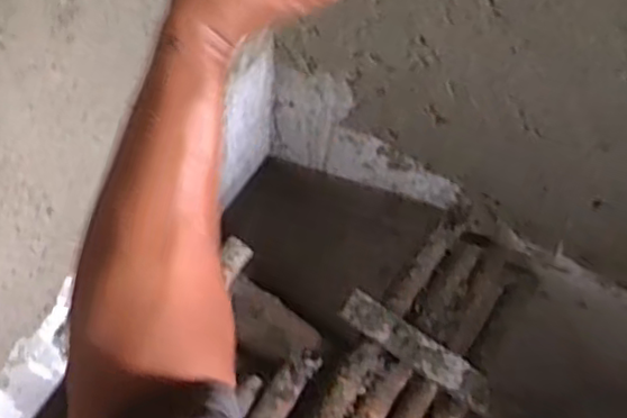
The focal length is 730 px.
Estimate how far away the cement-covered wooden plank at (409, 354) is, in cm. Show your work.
Endpoints: (345, 302), (489, 397)
True span ≈ 31.0 cm
Apparent span = √((489 − 345)² + (397 − 302)²) = 173 px
Depth = focal length × true span / apparent span = 730 × 31.0 / 173 = 130.8 cm
